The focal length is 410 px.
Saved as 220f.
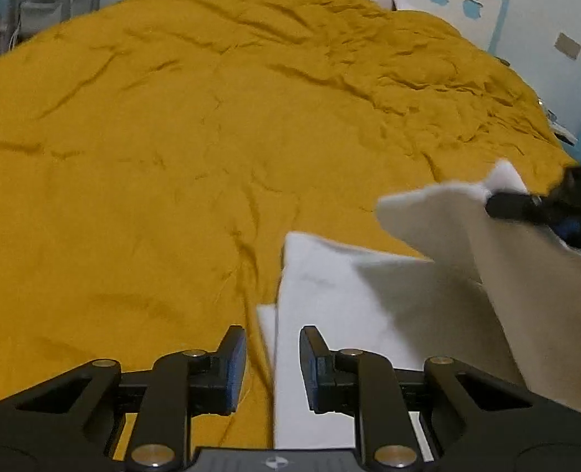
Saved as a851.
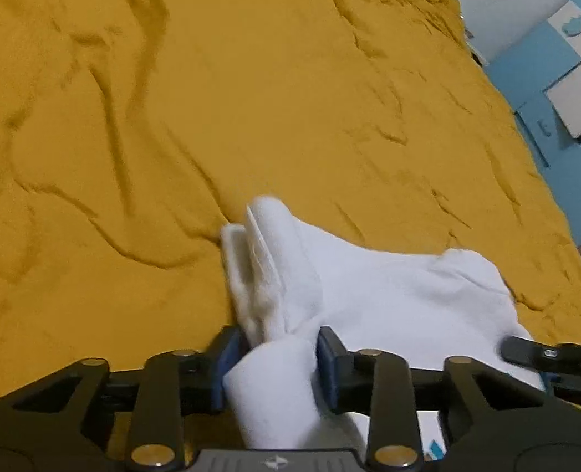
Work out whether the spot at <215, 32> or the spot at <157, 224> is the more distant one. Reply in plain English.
The spot at <215, 32> is deeper.
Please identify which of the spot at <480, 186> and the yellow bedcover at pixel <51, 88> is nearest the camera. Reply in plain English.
It's the yellow bedcover at pixel <51, 88>.
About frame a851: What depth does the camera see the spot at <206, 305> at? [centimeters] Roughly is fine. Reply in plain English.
It's 17 cm away.
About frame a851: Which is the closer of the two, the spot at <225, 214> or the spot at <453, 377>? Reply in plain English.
The nearer one is the spot at <453, 377>.
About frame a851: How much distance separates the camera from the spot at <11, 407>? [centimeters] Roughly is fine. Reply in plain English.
Depth: 6 cm.
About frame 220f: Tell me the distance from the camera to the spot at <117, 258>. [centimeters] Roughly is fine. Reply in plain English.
Approximately 31 cm.
